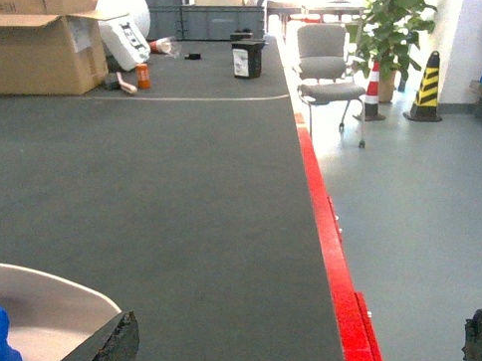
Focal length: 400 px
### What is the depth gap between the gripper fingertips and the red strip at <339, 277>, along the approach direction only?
about 35.5 cm

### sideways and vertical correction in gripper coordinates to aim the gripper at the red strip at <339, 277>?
right: 8.8 cm, then down: 24.4 cm

